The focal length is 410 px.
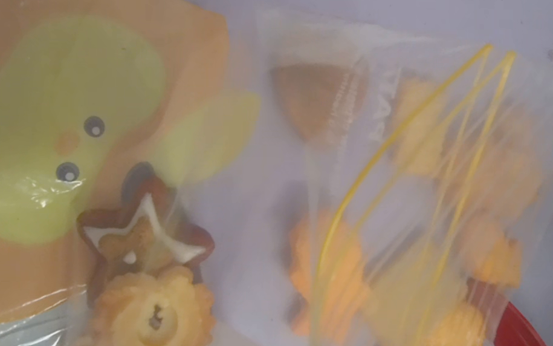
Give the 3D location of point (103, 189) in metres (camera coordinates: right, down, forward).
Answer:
(-0.067, 0.006, 0.161)

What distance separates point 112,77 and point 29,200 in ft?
0.170

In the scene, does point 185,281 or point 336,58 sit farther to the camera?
point 336,58

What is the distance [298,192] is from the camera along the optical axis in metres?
0.201

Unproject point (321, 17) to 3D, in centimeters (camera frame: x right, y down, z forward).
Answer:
(2.4, -7.4, 20.1)

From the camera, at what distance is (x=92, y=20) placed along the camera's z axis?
15.5 centimetres

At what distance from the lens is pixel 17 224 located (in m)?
0.151

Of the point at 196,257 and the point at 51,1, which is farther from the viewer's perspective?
the point at 196,257

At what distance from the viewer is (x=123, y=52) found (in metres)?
0.160

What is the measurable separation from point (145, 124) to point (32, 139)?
40 millimetres

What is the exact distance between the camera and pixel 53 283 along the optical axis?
6.20 inches

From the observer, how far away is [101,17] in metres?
0.156

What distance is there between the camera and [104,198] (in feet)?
0.529

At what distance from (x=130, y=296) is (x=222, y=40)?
106mm

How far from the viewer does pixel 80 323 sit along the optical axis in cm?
16.2

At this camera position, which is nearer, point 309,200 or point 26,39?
point 26,39

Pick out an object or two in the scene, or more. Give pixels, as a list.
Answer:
- resealable bag [434,148]

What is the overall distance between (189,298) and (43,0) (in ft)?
0.400
